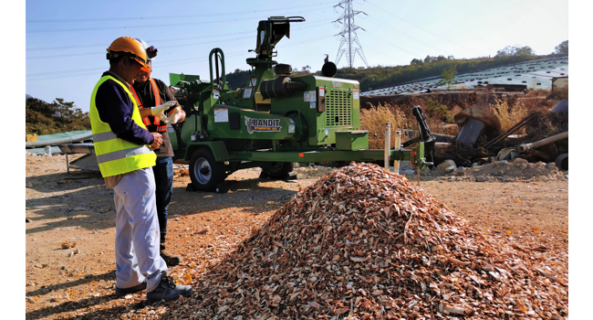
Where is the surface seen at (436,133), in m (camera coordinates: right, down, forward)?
(4.93, -0.95, 13.38)

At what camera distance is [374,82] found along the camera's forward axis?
3728 centimetres

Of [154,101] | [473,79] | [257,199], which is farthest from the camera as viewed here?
[473,79]

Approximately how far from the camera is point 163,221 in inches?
161

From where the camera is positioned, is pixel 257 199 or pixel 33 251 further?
pixel 257 199

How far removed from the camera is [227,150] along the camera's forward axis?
28.7ft

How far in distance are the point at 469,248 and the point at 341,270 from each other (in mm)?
1093

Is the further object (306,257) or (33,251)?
(33,251)

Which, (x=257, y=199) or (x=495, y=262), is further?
(x=257, y=199)

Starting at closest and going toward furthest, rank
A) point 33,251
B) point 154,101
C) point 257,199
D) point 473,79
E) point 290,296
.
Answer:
point 290,296 < point 154,101 < point 33,251 < point 257,199 < point 473,79

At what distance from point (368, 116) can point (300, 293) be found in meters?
10.6

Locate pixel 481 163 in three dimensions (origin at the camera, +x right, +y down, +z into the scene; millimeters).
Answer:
(5155, 89, 10602)

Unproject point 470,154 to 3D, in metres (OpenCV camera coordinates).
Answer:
(5.01, -0.14, 10.95)

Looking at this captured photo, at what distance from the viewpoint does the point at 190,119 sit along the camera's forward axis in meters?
9.34

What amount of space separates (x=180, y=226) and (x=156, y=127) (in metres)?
2.50

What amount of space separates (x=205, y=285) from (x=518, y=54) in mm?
45205

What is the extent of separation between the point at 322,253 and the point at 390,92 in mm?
26005

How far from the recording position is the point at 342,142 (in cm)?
767

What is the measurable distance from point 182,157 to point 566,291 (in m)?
8.84

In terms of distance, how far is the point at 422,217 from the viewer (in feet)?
10.8

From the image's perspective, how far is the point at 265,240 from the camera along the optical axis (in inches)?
146

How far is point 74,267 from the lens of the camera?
13.9 feet

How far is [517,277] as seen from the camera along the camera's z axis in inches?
117
